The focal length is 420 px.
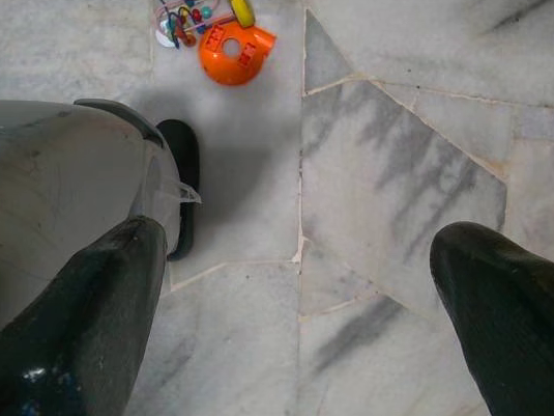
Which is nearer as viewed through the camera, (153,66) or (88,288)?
(88,288)

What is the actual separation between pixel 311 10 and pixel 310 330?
0.472m

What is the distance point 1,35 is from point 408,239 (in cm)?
64.7

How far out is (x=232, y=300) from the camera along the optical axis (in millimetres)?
645

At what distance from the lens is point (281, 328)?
660 millimetres

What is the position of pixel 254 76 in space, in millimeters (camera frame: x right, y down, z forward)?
(-31, -183, 589)

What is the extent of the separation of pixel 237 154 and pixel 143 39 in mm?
200

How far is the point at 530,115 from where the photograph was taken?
25.56 inches

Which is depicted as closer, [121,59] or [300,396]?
[121,59]

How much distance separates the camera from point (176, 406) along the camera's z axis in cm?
66.9

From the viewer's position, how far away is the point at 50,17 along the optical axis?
0.559 m

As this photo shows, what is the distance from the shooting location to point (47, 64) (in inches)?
22.39

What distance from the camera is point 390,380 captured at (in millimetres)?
694

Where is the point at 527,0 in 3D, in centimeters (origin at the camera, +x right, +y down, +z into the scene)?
(35.9, -29.7, 62.1)

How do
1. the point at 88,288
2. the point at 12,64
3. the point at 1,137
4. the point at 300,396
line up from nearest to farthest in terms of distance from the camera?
1. the point at 88,288
2. the point at 1,137
3. the point at 12,64
4. the point at 300,396

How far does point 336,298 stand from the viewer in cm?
66.2

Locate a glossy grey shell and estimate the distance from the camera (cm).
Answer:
[35, 205], 11.7 cm

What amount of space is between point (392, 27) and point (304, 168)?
0.234 metres
